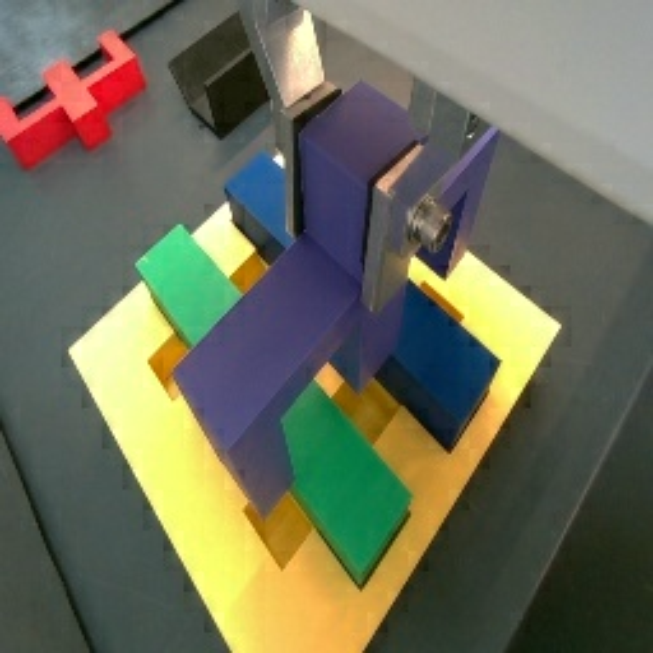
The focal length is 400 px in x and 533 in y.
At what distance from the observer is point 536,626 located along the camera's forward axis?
0.222 metres

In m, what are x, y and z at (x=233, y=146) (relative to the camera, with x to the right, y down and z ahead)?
(-0.091, -0.147, 0.426)

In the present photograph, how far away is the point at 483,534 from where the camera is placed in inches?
9.84

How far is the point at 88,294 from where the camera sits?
361mm

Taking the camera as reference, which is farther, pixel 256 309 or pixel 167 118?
pixel 167 118

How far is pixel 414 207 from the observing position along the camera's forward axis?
114 millimetres

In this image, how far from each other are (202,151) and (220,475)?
296mm

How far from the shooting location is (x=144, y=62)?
509mm

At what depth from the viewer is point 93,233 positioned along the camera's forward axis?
39.2 centimetres

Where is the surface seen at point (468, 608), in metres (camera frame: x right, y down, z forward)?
(0.088, 0.124, 0.235)

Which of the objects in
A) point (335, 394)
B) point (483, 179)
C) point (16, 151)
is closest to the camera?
point (483, 179)

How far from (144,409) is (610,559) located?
0.887 ft

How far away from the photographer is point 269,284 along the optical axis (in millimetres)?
143

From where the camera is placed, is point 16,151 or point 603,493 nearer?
point 603,493

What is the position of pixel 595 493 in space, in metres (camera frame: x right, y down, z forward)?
(0.175, 0.078, 0.250)

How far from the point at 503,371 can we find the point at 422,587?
0.362ft

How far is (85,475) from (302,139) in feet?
0.870

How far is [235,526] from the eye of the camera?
0.702ft

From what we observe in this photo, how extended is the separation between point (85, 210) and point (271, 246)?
0.828ft

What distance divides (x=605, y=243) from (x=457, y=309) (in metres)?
0.174

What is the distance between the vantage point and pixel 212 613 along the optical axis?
19.8 centimetres

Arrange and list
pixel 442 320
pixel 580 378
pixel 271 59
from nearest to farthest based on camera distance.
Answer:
pixel 271 59
pixel 442 320
pixel 580 378

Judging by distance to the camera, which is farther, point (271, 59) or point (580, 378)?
point (580, 378)
